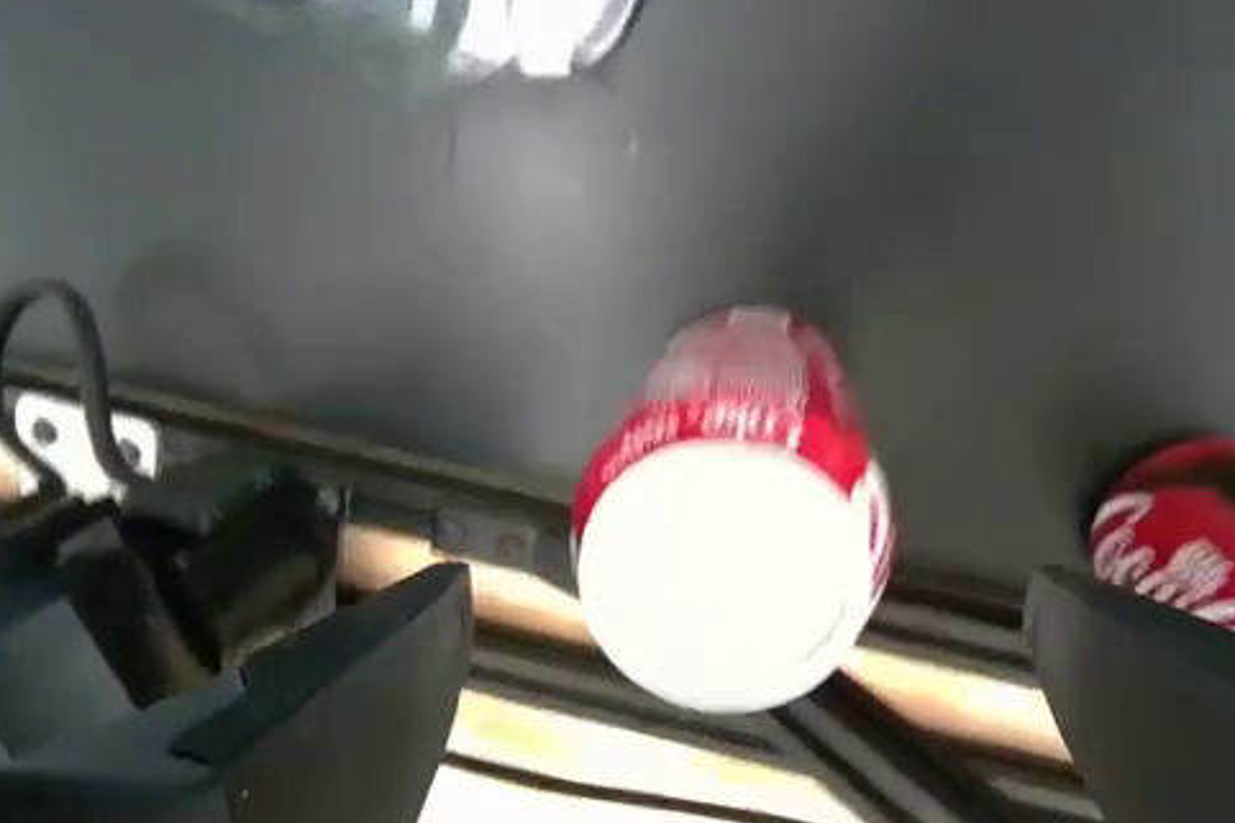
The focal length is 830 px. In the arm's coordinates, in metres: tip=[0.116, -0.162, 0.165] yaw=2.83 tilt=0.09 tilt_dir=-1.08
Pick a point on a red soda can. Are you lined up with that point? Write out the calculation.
Red soda can: at (728, 501)
Spot straight below the gripper: (744, 500)
Error right in the picture ≈ -0.003 m
Error up in the picture ≈ 0.000 m
Picture right, in the arm's axes = (cos(yaw), sin(yaw)) = (cos(2.83), sin(2.83)) = (-0.952, 0.307)
Picture up, in the arm's axes = (-sin(yaw), cos(yaw)) = (-0.307, -0.952)
Move = error right * picture right + error up * picture up = -0.003 * (-0.952, 0.307) + 0.000 * (-0.307, -0.952) = (0.003, -0.001) m
New position = tip + move = (0.116, -0.162) + (0.003, -0.001) = (0.119, -0.163) m
Distance to move = sqrt(0.003^2 + (-0.001)^2) = 0.003 m
Lined up (within 0.02 m)? 0.003 < 0.02, so yes
